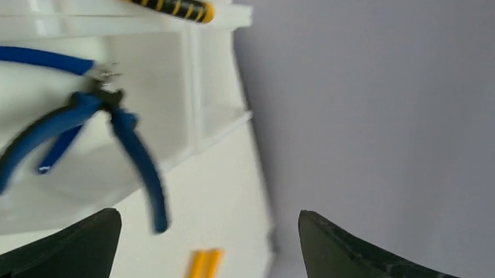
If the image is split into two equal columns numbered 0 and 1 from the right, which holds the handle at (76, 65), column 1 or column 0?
column 1
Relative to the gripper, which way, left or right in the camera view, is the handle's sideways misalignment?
left
